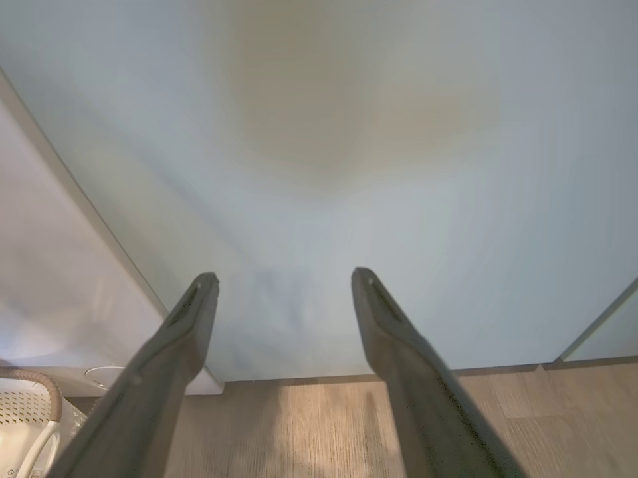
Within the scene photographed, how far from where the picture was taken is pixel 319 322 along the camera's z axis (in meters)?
0.309

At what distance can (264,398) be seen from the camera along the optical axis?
0.464 m

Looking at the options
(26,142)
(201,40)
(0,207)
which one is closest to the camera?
(201,40)

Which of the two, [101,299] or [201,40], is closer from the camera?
[201,40]

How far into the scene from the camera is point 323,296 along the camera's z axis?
0.278 m

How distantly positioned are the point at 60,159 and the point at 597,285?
0.423 meters

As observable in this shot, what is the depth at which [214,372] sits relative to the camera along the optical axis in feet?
1.251

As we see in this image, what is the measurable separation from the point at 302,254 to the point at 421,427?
0.177 meters

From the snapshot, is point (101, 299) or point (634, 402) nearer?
point (101, 299)

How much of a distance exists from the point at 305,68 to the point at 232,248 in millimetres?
130

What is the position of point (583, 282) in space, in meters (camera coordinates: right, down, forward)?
(0.229, 0.038, 0.293)

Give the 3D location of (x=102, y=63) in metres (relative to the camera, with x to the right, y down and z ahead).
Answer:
(-0.097, -0.080, 0.134)

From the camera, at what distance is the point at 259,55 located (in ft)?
0.459

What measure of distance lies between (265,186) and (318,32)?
0.280 ft

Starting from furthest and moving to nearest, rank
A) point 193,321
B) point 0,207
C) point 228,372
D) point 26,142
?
point 228,372, point 0,207, point 26,142, point 193,321

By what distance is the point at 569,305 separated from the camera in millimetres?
318

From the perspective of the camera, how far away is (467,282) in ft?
0.914

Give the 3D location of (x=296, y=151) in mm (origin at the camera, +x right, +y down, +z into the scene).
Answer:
(-12, -48, 176)

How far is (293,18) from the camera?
0.131 metres

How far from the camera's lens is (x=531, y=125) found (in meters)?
0.179

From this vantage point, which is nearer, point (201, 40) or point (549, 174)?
point (201, 40)

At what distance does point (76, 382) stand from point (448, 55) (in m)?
0.528

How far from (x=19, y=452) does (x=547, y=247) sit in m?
0.673
